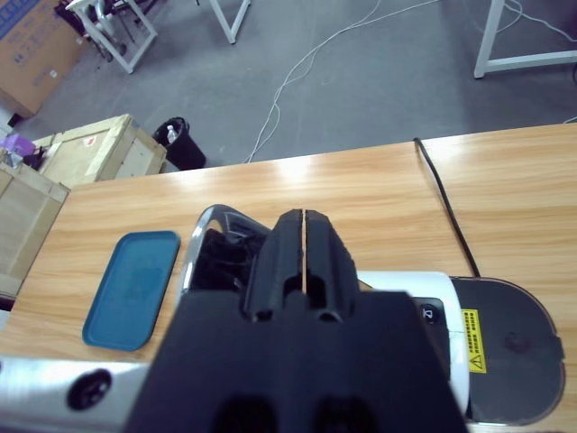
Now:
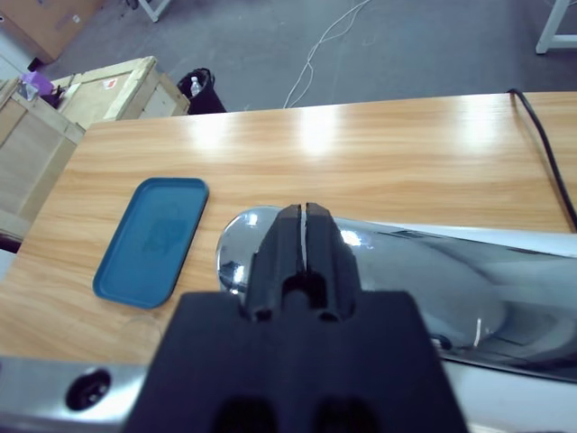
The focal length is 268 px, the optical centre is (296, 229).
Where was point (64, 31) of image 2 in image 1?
[42, 86]
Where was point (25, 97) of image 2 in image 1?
[11, 166]
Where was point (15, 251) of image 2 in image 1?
[9, 309]
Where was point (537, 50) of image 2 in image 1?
[475, 75]
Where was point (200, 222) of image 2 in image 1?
[173, 269]
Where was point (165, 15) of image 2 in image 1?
[140, 66]
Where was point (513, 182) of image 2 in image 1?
[417, 215]
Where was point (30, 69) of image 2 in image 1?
[10, 124]
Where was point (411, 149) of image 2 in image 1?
[340, 193]
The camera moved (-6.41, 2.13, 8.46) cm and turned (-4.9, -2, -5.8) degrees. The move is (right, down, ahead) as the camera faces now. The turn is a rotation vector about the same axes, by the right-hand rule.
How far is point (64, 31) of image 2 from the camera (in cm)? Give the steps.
Match in image 1: (42, 86)
Lens distortion: too large to triangulate
Estimated depth: about 329.4 cm
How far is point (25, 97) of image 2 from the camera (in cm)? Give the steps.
Match in image 1: (11, 166)
Lens distortion: too large to triangulate
Estimated depth: about 74.4 cm
